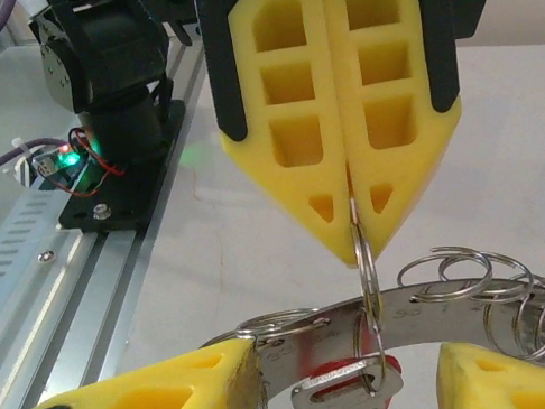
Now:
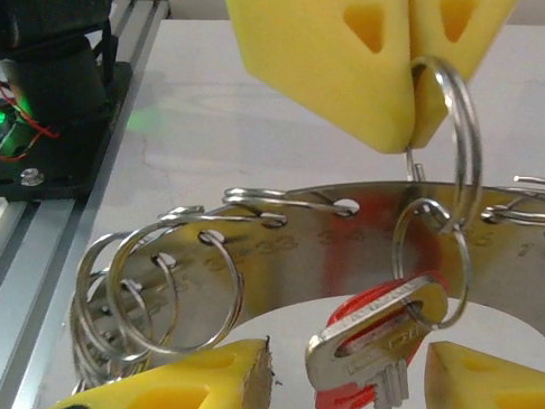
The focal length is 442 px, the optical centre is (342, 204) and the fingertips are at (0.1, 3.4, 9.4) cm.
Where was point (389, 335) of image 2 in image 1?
[354, 394]
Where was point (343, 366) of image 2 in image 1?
out of view
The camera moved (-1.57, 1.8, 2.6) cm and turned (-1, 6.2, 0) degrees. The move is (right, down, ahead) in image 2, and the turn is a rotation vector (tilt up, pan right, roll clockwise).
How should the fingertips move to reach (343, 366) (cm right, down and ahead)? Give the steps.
In image 1: out of view, so can't triangulate
Estimated depth ≈ 8.5 cm
Right of the camera = (x − centre x) × depth ÷ focal length = (343 − 342) × 8.5 ÷ 442 = 0.0 cm
Down from the camera = (y − centre y) × depth ÷ focal length = (366 − 204) × 8.5 ÷ 442 = 3.1 cm
Offset = (right, down, depth) − fingertips = (0.0, 3.1, 8.5) − (0.1, 3.4, 9.4) = (-0.1, -0.3, -0.9) cm
Between the fingers? yes
